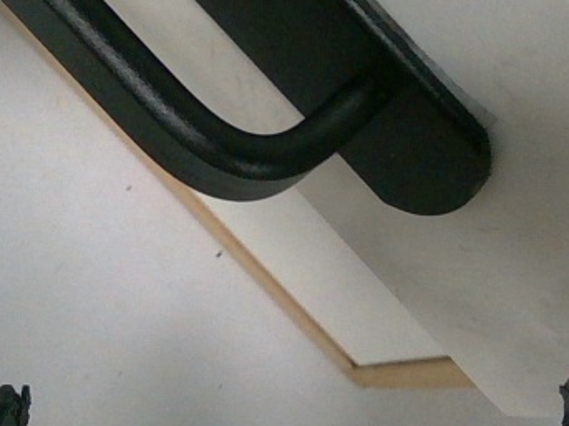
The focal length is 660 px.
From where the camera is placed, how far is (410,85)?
0.102m

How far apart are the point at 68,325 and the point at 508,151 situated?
186 millimetres

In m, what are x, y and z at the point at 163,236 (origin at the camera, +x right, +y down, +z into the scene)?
(-0.049, 0.010, 0.266)

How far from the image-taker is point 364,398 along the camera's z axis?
11.10 inches

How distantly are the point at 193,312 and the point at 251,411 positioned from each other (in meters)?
0.046

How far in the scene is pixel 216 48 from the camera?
0.451 feet

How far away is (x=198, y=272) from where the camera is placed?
26.8cm

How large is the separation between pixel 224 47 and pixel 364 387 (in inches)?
7.09

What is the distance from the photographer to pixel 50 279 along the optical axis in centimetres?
24.5

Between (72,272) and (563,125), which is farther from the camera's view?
(72,272)

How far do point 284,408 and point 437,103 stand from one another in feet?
0.632

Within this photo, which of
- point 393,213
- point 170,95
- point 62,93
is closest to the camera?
point 170,95

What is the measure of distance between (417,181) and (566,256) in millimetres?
28

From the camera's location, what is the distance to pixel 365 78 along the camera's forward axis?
103 millimetres

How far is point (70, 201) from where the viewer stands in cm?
25.5

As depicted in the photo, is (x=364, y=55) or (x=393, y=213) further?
(x=393, y=213)

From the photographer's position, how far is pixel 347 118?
10.0 cm

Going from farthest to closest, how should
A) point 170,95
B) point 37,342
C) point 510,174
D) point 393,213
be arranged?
1. point 37,342
2. point 393,213
3. point 510,174
4. point 170,95

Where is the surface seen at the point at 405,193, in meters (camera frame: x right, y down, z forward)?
(0.021, -0.003, 0.118)

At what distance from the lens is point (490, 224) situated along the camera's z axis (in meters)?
0.123

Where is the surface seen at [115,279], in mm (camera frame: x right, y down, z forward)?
(-67, 26, 254)

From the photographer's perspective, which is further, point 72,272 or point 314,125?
point 72,272
